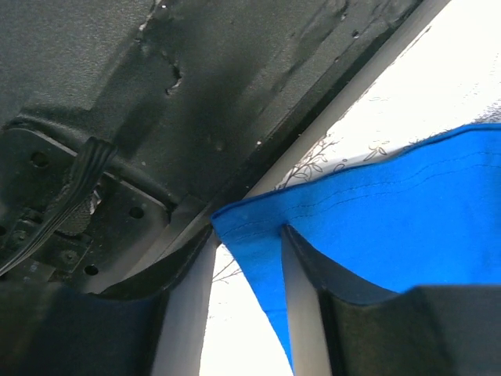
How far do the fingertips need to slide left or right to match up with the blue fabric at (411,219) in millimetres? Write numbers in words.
eighty-three millimetres right
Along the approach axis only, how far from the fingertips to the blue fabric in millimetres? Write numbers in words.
eight millimetres
